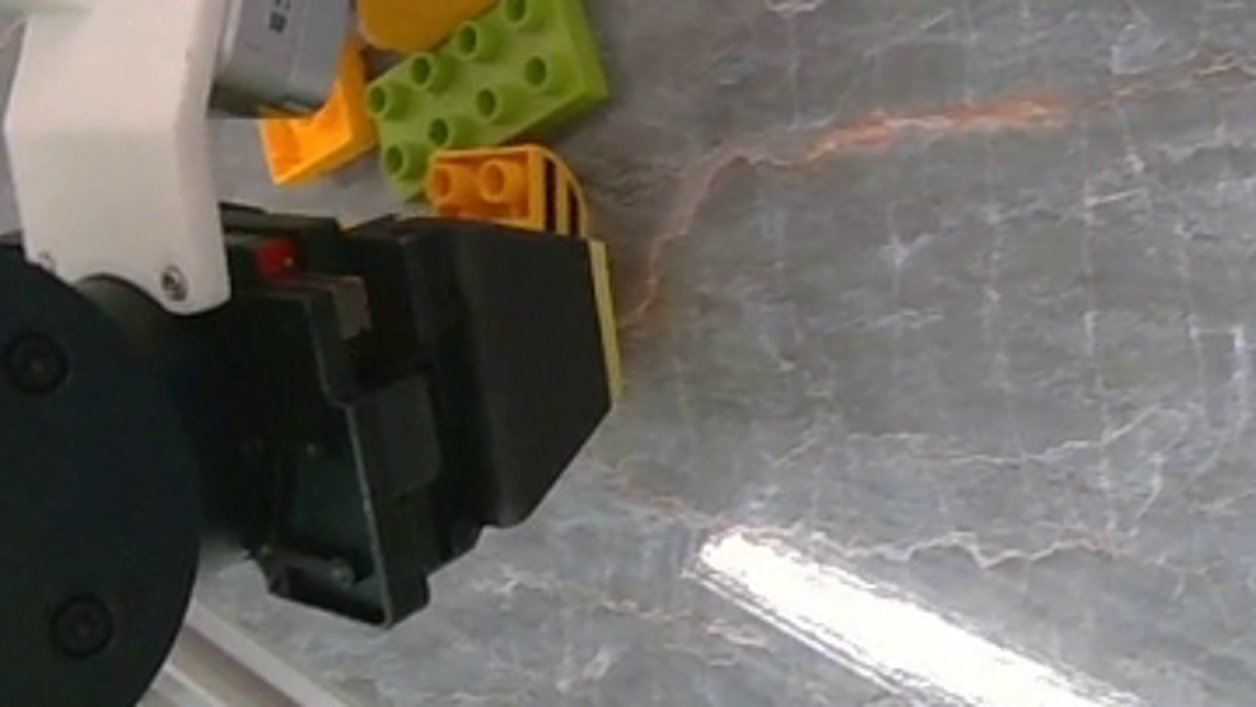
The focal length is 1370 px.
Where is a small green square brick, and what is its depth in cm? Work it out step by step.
Location: (516, 71)
Edges: (456, 37), (517, 139)
Size in the image = sqrt((517 - 456)**2 + (139 - 37)**2) = 119 px
Real size ~ 2.9 cm
Distance = focal length * real size / size in the image = 1370 * 2.9 / 119 = 33.4 cm
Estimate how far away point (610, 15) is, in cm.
31.0
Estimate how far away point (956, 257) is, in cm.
26.7
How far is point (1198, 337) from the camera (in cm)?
24.3
